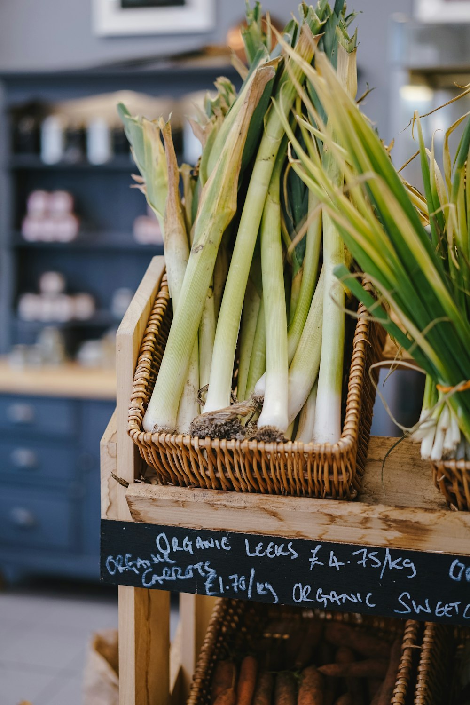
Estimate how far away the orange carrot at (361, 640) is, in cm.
98.2
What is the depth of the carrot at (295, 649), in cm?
99.8
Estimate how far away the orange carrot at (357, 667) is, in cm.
93.3
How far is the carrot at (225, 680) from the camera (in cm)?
91.7
